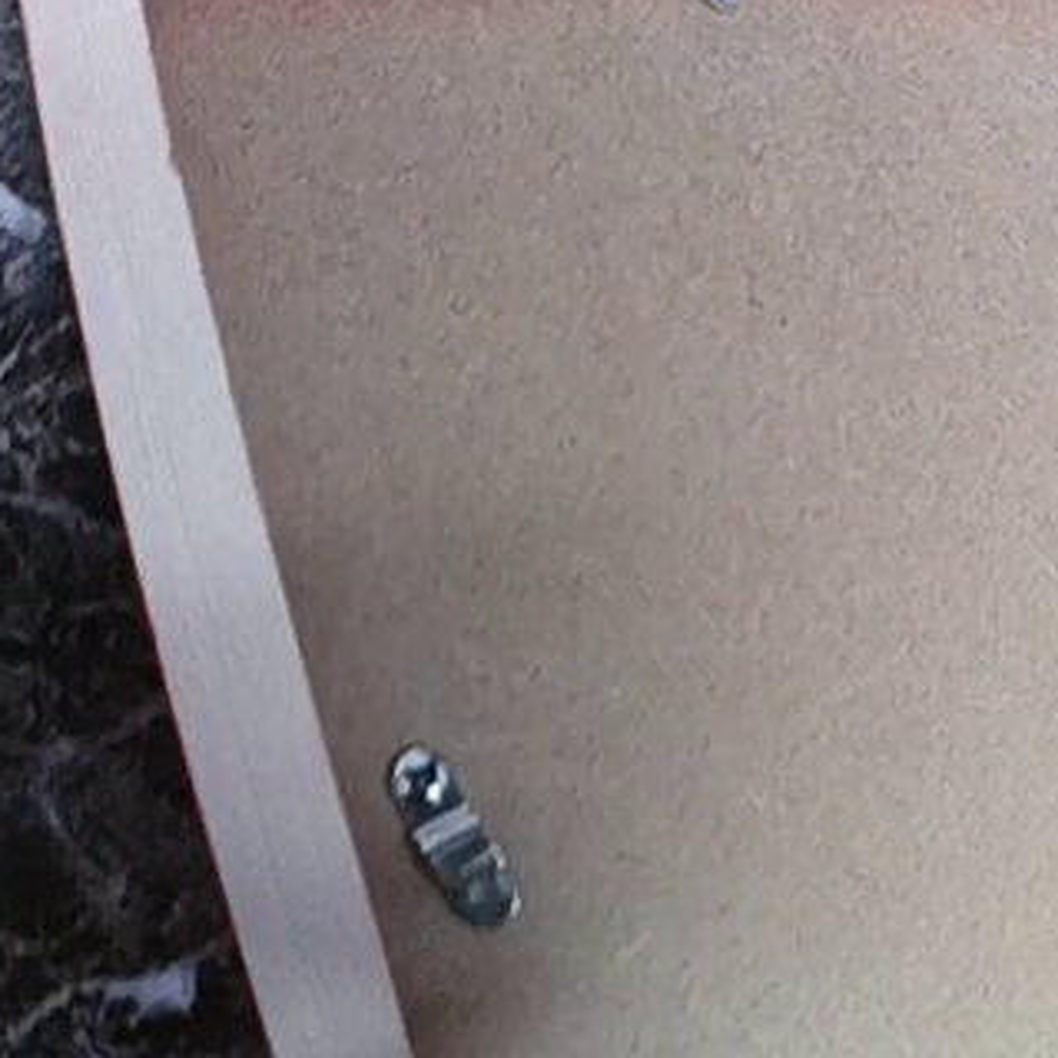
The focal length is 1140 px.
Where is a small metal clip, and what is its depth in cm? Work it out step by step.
Pixel: (439, 824)
Edges: (398, 754), (503, 923)
Apparent size = √((503 − 398)² + (923 − 754)²) = 199 px
Real size ≈ 2.5 cm
Depth = focal length × real size / apparent size = 1140 × 2.5 / 199 = 14.3 cm
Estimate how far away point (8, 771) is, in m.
0.14
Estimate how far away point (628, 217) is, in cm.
14.8
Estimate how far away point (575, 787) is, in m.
0.14
